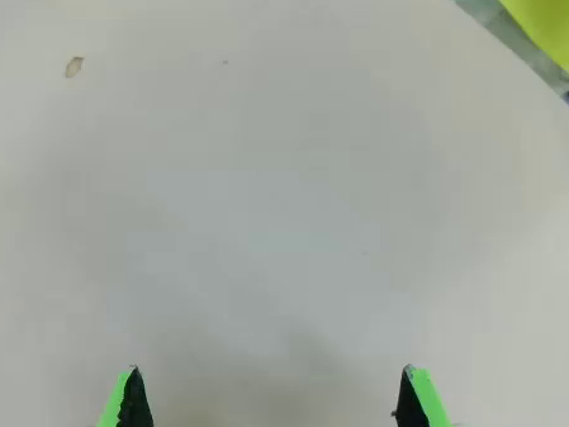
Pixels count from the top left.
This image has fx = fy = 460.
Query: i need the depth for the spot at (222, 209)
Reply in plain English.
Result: 259 mm from the camera.
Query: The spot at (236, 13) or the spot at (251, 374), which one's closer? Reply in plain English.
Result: The nearer one is the spot at (251, 374).
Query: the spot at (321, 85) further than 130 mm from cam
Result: yes
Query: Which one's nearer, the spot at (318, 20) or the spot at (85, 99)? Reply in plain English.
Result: The spot at (85, 99) is closest.
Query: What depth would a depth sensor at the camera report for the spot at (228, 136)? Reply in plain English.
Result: The spot at (228, 136) sits about 270 mm away.
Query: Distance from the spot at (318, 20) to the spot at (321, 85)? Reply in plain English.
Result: Around 54 mm, point to point.
